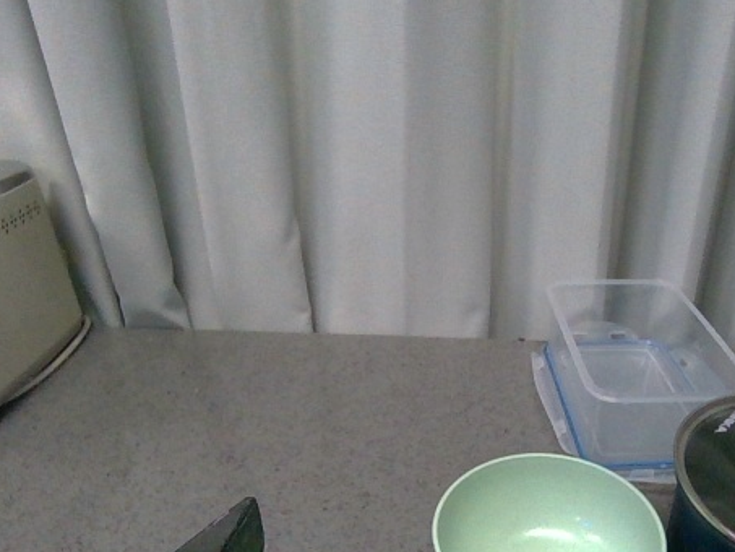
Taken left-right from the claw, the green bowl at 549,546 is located 0.050 metres to the right.
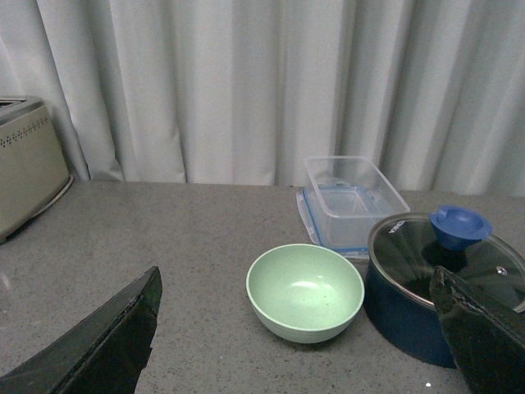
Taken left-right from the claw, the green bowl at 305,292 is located 0.049 metres to the right.
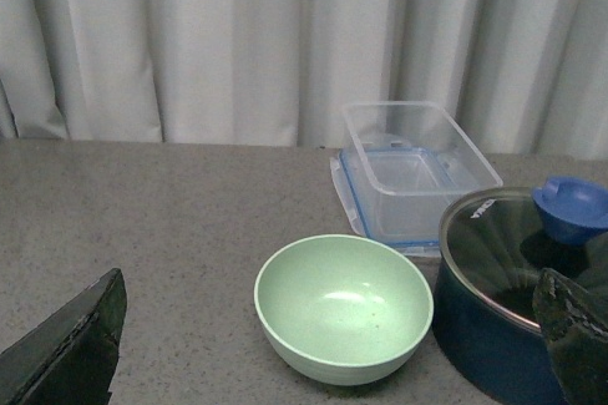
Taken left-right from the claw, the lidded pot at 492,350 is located 0.144 metres to the right.
